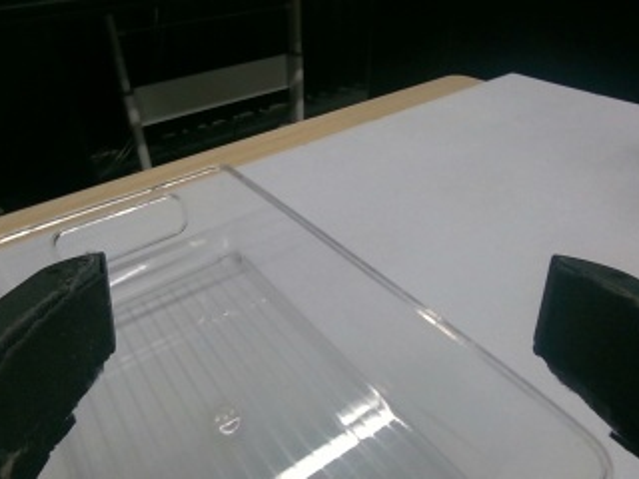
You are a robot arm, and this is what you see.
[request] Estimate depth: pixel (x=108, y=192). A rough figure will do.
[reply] I'd say 44 centimetres.
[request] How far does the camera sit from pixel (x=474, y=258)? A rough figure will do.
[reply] It's about 34 centimetres away.
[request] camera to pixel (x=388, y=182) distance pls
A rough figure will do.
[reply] Looks like 43 centimetres.
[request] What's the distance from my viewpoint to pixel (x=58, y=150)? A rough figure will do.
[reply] Pixel (x=58, y=150) sits about 128 centimetres away.
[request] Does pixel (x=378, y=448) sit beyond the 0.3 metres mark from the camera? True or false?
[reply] false
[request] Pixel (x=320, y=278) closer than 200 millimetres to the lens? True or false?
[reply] false
